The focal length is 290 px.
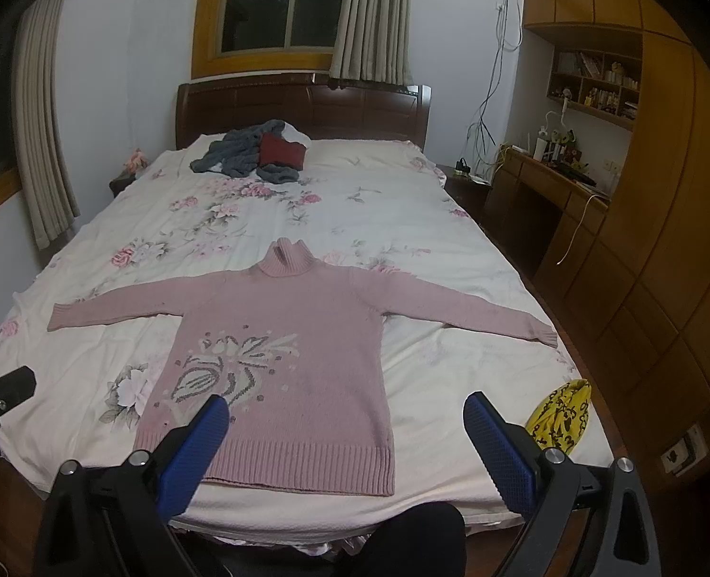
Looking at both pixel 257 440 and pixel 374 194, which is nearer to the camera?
pixel 257 440

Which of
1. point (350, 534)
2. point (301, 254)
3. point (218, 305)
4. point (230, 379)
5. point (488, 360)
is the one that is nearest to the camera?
point (350, 534)

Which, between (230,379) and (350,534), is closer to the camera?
(350,534)

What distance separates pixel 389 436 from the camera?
0.411 metres

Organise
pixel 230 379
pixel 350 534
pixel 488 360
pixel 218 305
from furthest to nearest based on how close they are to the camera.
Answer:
pixel 218 305
pixel 488 360
pixel 230 379
pixel 350 534

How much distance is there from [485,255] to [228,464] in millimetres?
943

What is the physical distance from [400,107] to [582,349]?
6.602ft

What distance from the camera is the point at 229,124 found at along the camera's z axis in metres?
1.699

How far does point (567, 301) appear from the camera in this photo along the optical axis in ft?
4.859

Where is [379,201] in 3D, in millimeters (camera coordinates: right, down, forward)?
(101, -362, 1168)

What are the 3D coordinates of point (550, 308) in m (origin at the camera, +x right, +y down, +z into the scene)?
(1.301, 0.108, 1.613)

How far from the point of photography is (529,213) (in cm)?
188.2

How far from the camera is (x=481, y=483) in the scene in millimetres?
356

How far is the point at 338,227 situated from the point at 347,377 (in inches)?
23.26

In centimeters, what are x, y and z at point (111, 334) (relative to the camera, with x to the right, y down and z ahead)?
(-57.1, 9.4, 49.7)

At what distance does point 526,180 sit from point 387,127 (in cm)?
112.2

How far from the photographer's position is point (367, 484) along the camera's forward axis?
0.357 m

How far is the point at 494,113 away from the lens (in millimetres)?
1938

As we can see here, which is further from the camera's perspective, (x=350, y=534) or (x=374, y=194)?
(x=374, y=194)

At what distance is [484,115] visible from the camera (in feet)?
6.387

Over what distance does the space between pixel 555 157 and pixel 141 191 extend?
9.927ft

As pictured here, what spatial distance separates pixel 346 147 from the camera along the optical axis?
5.482 ft

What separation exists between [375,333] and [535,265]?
5.956ft
